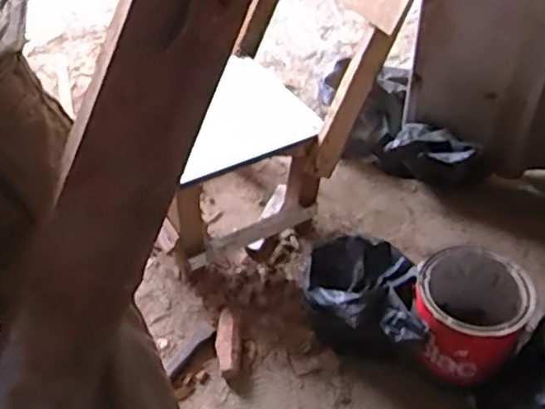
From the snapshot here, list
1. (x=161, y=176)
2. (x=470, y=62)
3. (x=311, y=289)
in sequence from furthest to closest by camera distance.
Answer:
(x=470, y=62) > (x=311, y=289) > (x=161, y=176)

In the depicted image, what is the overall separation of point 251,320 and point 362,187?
14.43 inches

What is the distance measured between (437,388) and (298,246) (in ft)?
1.106

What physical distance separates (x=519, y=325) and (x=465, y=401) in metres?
0.157

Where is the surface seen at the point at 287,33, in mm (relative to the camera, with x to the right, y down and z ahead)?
(39, -457, 1712)

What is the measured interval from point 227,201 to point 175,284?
8.43 inches

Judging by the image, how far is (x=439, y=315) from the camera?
855mm

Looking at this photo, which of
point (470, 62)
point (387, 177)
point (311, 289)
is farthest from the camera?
point (387, 177)

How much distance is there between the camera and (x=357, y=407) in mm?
929

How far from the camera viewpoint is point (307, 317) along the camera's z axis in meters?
1.009

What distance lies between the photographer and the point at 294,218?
1.120 meters

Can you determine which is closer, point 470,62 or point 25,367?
point 25,367

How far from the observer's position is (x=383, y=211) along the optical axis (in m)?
1.195

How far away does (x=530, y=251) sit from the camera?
3.656 ft

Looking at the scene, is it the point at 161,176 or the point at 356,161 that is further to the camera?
the point at 356,161

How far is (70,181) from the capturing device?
337 mm

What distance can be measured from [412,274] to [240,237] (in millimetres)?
311

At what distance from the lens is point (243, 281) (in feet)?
3.507

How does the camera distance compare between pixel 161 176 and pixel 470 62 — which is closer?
pixel 161 176

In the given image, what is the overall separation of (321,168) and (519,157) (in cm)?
43.0

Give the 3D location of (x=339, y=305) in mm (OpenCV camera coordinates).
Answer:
(92, 140, 890)

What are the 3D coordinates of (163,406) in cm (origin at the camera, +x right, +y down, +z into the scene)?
(-11.8, 21.8, 68.8)

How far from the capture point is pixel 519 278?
35.36 inches
